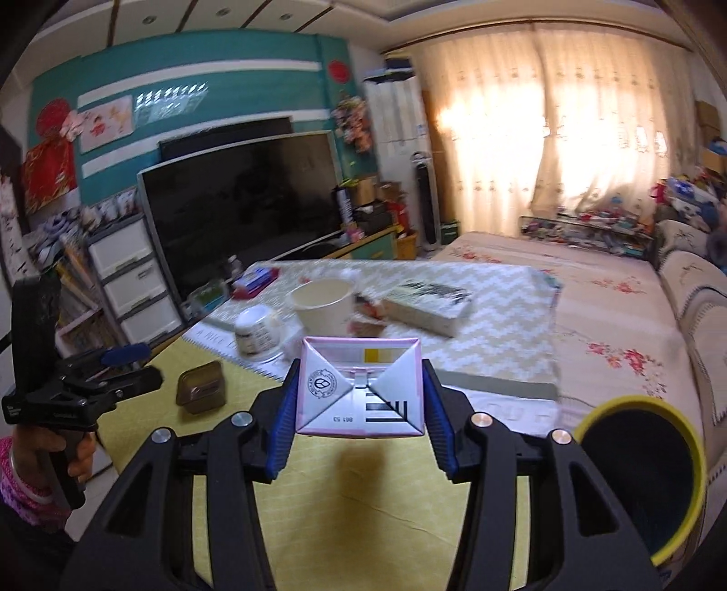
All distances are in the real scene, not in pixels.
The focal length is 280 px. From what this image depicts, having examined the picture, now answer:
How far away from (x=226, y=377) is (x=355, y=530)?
0.26m

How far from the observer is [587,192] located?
176.6 cm

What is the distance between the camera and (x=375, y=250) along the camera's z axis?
2.14m

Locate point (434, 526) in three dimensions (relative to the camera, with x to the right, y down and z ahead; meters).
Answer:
(0.053, 0.163, 0.145)

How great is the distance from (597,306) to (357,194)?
1829 mm

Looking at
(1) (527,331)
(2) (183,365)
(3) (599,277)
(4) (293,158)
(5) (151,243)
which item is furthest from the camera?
(4) (293,158)

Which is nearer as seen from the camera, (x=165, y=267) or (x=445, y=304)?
(x=445, y=304)

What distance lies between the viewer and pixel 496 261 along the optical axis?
1.77 m

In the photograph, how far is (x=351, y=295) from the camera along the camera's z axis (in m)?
0.30

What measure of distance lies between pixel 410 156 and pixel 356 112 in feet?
2.13

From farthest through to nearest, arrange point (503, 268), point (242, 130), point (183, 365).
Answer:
point (242, 130)
point (503, 268)
point (183, 365)

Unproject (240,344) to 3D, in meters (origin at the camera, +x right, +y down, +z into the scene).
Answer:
(-0.163, 0.063, 0.351)

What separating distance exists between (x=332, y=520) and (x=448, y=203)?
9.449ft

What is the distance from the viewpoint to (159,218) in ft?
3.97

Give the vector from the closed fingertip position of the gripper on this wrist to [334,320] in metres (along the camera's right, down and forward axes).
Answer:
(-0.029, -0.012, 0.171)

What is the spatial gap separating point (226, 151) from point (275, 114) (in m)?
0.66

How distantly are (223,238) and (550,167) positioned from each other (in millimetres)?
2732

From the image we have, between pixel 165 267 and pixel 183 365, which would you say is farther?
pixel 165 267

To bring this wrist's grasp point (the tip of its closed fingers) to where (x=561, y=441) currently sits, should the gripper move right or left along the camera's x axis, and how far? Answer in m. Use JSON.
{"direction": "right", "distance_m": 0.056}

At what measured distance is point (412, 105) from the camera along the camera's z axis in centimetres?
211.2

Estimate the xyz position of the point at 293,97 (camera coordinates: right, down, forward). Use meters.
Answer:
(-0.555, -1.647, 1.817)

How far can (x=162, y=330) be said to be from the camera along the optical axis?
116.5cm

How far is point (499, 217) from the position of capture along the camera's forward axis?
2456mm

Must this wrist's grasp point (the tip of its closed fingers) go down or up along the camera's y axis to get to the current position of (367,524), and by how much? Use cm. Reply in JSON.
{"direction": "down", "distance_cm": 13.0}

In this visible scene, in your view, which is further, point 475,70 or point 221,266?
point 475,70

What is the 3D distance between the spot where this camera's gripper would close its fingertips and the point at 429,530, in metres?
0.14

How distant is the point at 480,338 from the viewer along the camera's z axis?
1.047 ft
